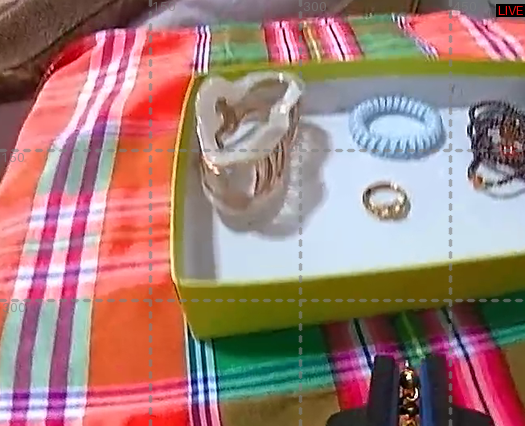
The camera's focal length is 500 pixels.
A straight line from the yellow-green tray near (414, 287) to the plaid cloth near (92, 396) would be 130 millimeters long.
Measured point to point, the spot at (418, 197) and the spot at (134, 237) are 138 millimeters apart.
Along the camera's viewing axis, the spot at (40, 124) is 306 millimeters out.
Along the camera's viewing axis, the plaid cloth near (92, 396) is 172 millimeters out.
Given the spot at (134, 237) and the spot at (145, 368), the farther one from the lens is the spot at (134, 237).
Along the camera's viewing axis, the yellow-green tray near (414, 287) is 176 millimeters out.
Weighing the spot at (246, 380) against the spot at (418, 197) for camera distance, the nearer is the spot at (246, 380).
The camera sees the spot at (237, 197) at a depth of 219 millimeters.
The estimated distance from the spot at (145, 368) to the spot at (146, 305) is 30 millimeters.
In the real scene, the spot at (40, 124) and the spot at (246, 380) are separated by 229 millimeters, point to point.
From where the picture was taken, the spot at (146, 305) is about 202 millimeters away.
